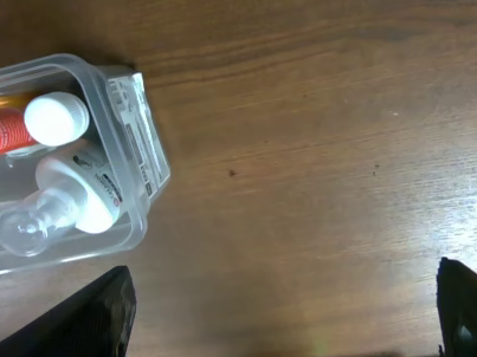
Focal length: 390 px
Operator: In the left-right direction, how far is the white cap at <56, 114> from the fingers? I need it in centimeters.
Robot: left: 12.3
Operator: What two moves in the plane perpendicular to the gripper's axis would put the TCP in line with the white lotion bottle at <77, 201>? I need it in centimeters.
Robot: left: 12.2, down: 6.0
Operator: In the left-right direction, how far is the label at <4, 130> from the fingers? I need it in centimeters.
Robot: left: 15.5
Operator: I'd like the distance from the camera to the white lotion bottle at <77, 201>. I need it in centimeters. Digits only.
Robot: 24.1
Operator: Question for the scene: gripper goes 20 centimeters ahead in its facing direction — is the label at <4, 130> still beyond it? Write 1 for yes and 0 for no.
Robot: 0
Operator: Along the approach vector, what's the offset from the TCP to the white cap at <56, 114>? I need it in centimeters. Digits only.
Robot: 13.4
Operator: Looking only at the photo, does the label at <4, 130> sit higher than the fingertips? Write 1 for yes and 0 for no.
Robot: 1
